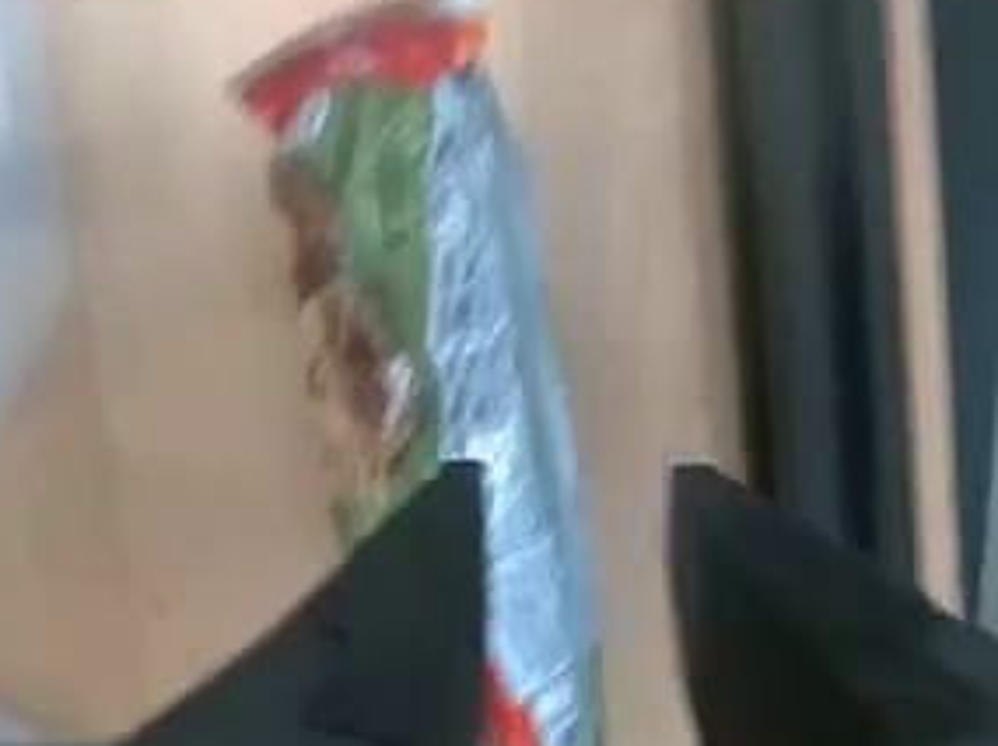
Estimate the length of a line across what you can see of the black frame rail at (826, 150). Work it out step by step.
Actual size: about 2.3 cm
Opposite edges: (726, 158), (887, 146)
Size in pixels = sqrt((887 - 726)^2 + (158 - 146)^2) = 161 px
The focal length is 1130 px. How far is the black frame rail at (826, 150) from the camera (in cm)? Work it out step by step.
Depth = focal length * actual size / size in pixels = 1130 * 2.3 / 161 = 16.1 cm
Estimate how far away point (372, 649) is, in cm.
7.0
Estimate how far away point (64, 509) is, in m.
0.164
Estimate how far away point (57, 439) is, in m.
0.163
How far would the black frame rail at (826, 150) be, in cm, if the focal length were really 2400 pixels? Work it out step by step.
Depth = focal length * actual size / size in pixels = 2400 * 2.3 / 161 = 34.3 cm
